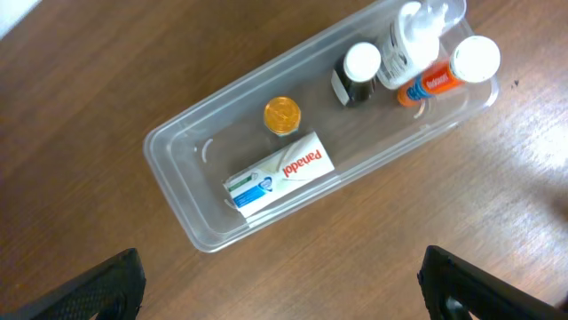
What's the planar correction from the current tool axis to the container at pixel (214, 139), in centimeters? 9.1 cm to the left, then 6.6 cm down
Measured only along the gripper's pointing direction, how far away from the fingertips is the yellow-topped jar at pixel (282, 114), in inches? about 9.1 in
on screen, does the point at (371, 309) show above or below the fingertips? below
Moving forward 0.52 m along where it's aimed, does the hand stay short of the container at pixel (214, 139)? no
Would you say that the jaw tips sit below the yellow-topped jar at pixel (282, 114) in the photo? yes
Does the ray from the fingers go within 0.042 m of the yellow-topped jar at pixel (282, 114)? yes
